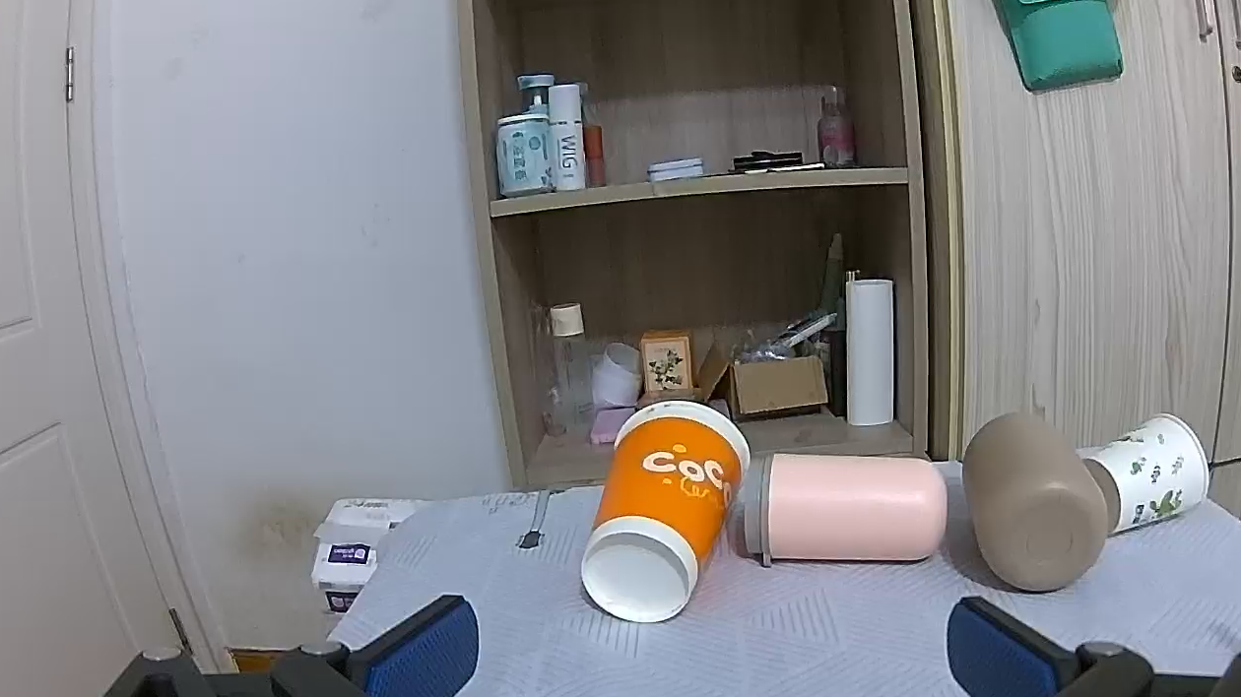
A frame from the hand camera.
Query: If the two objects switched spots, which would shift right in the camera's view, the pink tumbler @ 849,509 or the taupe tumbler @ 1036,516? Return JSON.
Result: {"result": "the pink tumbler"}
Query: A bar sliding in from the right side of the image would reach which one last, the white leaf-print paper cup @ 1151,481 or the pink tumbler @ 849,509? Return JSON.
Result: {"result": "the pink tumbler"}
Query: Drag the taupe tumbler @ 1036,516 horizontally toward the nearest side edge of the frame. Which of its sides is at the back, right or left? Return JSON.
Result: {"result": "left"}
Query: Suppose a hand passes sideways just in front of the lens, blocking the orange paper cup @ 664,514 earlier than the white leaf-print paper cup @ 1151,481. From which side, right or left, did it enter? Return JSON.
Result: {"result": "left"}
